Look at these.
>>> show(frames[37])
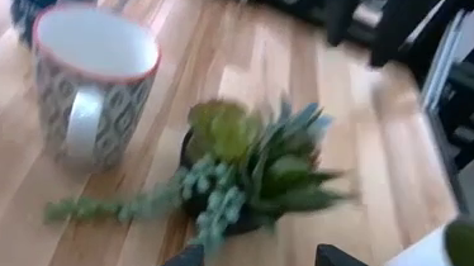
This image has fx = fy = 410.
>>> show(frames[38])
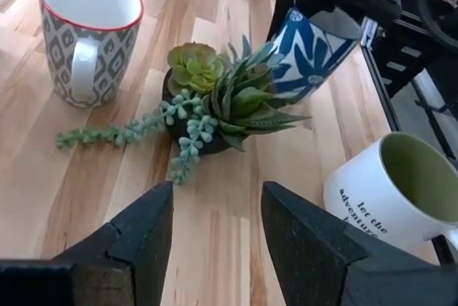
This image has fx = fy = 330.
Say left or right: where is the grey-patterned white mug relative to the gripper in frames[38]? left
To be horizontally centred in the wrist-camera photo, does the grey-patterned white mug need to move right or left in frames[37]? right
